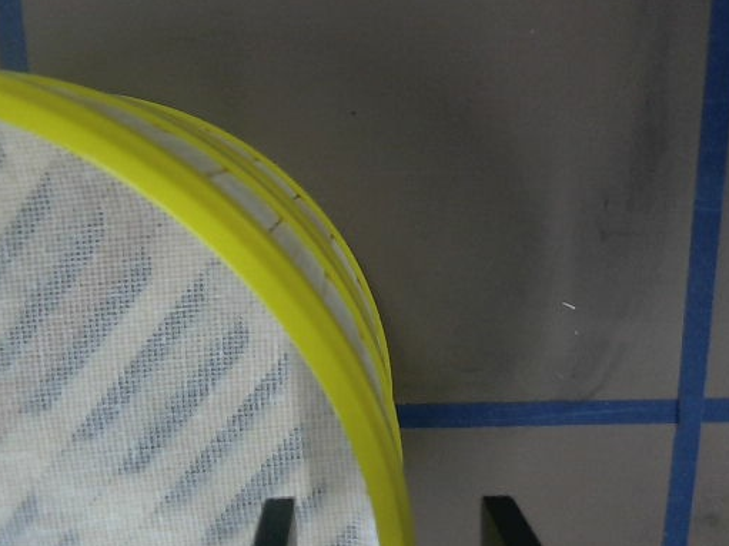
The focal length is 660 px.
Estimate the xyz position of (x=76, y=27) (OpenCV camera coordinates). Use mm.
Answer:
(-98, -84, 223)

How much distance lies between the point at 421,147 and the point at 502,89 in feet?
0.110

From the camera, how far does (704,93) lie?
8.98 inches

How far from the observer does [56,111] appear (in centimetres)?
10.8

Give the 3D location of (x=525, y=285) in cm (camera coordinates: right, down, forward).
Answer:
(5.8, 0.5, 24.1)

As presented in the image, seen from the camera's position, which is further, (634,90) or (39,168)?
(634,90)

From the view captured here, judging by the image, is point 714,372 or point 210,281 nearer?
point 210,281

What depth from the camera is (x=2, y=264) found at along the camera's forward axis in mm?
151

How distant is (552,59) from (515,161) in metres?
0.036

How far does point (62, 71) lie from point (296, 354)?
5.66 inches

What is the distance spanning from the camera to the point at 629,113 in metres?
0.229

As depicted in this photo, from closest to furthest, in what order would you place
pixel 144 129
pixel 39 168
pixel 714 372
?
pixel 144 129, pixel 39 168, pixel 714 372

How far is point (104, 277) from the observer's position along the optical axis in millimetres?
152

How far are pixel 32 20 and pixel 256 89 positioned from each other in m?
0.079

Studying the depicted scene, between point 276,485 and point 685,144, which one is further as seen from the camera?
point 685,144

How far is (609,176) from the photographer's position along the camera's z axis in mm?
233

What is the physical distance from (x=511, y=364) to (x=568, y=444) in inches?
1.57

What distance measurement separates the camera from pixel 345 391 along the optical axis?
118 mm

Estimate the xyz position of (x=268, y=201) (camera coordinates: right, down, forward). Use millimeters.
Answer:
(-21, -15, 141)

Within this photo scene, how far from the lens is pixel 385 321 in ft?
0.800

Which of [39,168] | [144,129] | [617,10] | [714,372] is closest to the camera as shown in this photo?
[144,129]

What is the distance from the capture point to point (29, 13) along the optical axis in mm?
222

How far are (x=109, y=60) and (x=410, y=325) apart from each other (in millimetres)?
141
